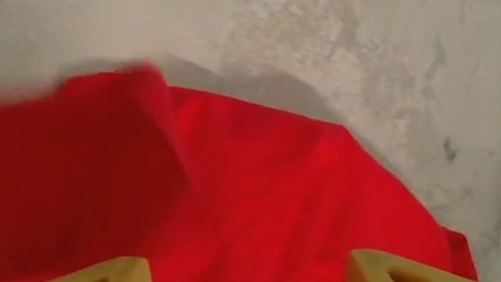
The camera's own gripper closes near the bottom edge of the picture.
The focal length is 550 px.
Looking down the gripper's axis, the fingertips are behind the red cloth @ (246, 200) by 6 inches.
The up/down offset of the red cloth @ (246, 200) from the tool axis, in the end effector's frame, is 4 inches down.
